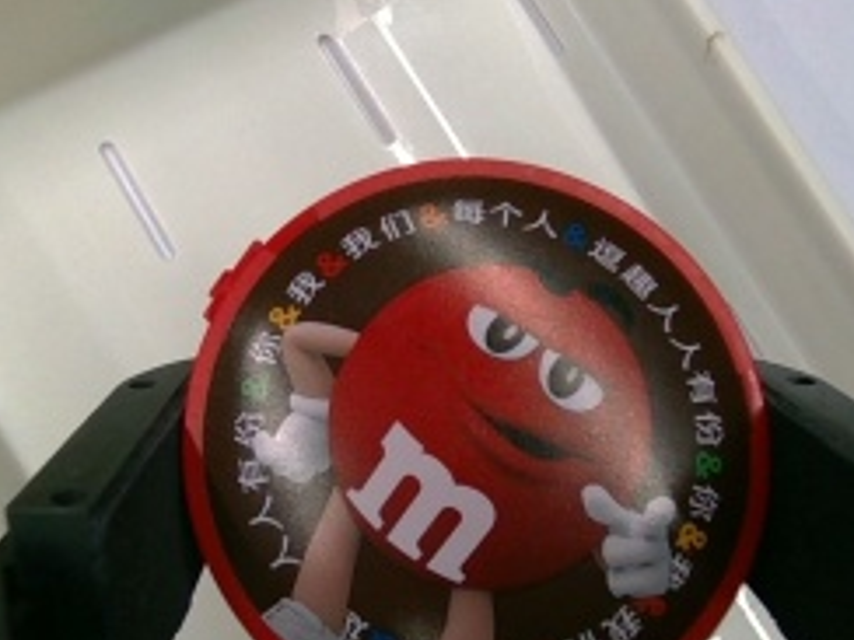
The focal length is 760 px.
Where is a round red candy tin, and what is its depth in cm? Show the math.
Pixel: (474, 445)
Edge pixels: (187, 452), (764, 452)
Span in pixels = 764 - 187 = 577 px
Actual span ≈ 6.3 cm
Distance = focal length * actual span / span in pixels = 760 * 6.3 / 577 = 8.3 cm
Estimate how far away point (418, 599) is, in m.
0.080
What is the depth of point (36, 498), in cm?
6.6
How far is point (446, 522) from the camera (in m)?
0.081
